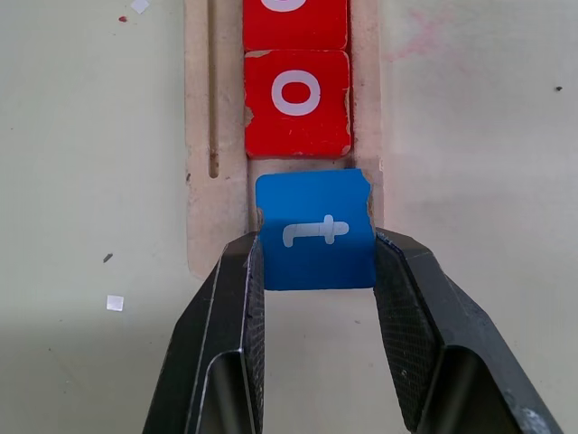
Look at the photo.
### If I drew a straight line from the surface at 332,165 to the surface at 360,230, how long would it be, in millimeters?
23

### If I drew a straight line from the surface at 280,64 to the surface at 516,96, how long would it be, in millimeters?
73

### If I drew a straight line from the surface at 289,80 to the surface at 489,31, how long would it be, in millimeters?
66

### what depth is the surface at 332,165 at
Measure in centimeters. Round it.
10

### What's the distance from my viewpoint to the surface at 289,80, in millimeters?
99

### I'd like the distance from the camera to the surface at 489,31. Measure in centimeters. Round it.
11

